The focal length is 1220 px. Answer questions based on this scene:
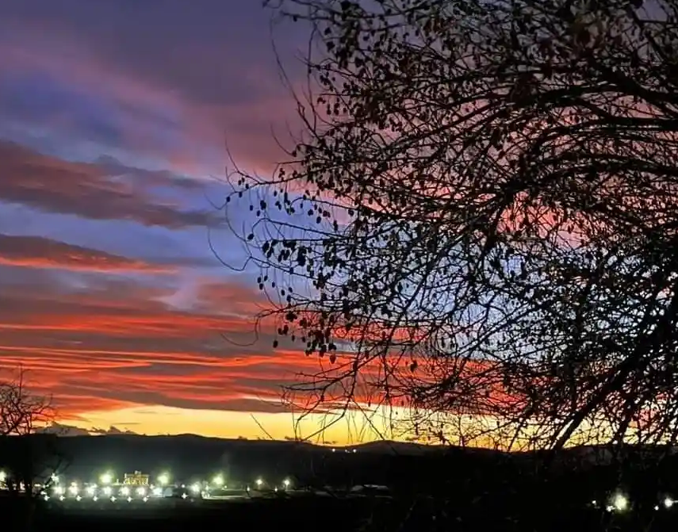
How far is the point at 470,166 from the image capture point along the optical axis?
6438mm

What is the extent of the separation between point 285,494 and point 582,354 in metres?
2.08

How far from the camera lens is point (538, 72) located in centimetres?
643

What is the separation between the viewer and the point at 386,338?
21.2ft

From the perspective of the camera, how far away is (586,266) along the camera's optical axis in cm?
682

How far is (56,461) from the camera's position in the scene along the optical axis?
3458 centimetres

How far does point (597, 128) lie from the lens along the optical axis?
6.56 m

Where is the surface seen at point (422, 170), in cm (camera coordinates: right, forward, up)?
(45, 665, 52)

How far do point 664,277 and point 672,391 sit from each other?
58 centimetres

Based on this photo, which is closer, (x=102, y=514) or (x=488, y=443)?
(x=488, y=443)

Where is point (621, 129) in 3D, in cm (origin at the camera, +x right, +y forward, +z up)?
(152, 655, 73)

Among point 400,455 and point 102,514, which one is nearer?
point 400,455

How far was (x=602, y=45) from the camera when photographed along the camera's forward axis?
244 inches

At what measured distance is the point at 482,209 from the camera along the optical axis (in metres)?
6.38

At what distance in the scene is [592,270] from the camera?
259 inches

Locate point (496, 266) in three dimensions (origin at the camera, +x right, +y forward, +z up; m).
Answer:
(0.84, 6.48, 0.00)

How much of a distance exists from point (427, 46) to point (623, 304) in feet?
6.06

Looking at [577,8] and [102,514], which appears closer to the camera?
[577,8]

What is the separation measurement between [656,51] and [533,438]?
216cm

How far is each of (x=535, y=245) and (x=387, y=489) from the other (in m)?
1.69

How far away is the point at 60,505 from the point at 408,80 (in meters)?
43.0
